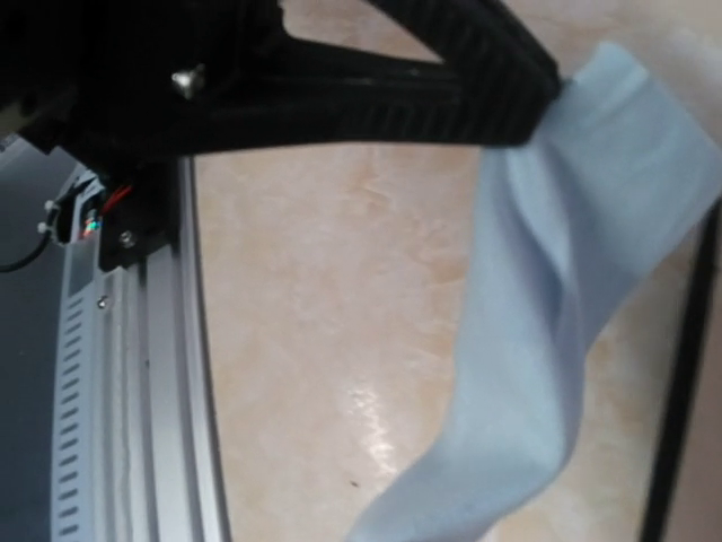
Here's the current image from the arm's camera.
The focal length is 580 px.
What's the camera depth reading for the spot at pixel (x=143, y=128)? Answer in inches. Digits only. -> 4.2
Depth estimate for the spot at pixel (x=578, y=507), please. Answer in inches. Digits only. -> 7.7
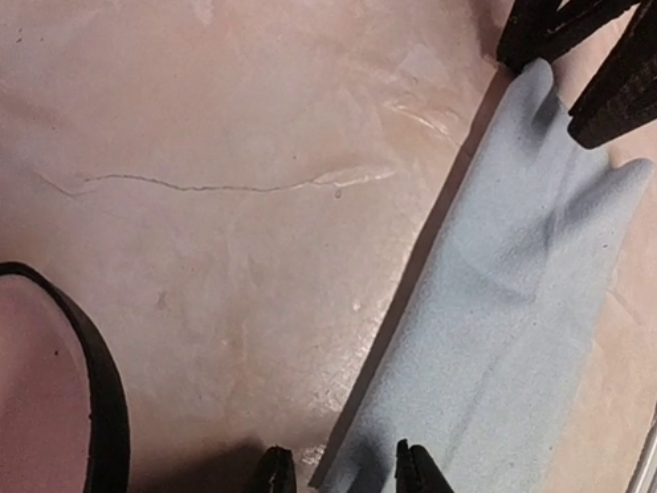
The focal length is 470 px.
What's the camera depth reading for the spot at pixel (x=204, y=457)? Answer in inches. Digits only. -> 3.7
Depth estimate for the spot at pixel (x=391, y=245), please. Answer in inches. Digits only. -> 4.5
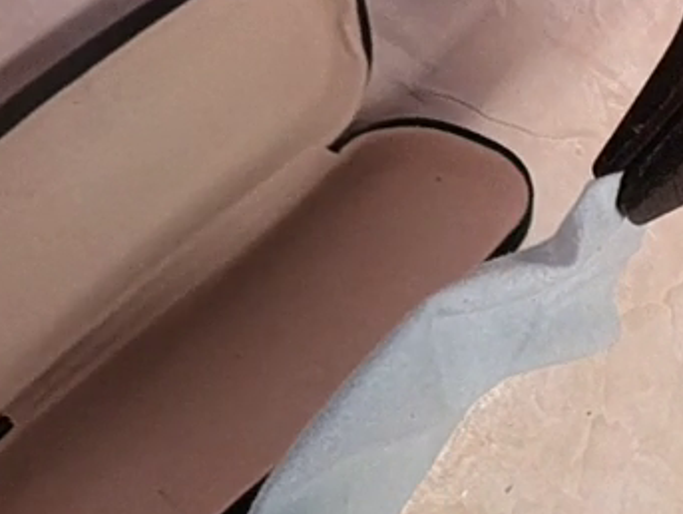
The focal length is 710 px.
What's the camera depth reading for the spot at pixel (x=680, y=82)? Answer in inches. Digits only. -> 4.8
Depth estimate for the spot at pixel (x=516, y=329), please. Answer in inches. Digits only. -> 5.2
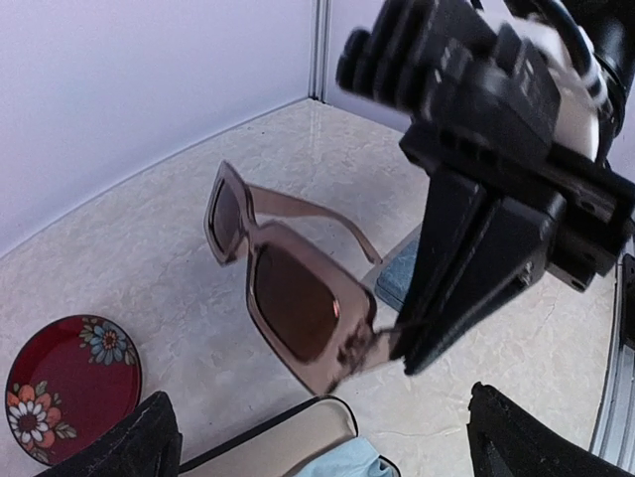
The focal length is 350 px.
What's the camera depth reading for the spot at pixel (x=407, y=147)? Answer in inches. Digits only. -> 5.4
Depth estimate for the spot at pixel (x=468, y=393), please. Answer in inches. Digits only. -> 11.2
